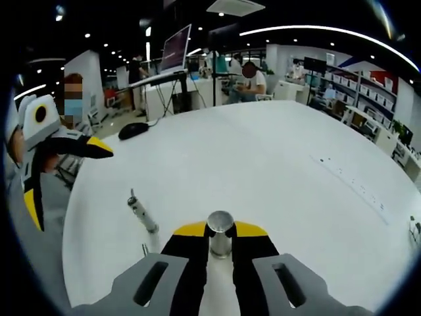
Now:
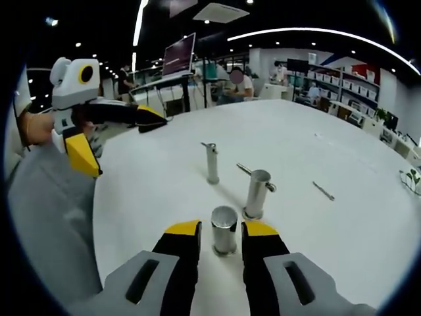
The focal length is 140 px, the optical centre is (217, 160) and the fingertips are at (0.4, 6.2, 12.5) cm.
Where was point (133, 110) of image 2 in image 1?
[83, 143]
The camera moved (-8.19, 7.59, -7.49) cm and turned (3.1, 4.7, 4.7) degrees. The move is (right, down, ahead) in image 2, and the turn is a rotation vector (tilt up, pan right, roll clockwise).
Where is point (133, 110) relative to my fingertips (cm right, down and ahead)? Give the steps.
Match in image 1: (83, 143)
Lens distortion: too large to triangulate
Depth by eye ≈ 16.9 cm
Right of the camera ≈ -12.3 cm
Down from the camera ≈ -7.5 cm
From the fingertips = (right, down, depth) - fingertips = (-12.3, -7.5, 16.9) - (0.4, 6.2, 12.5) = (-12.7, -13.7, 4.4) cm
Between the fingers? no
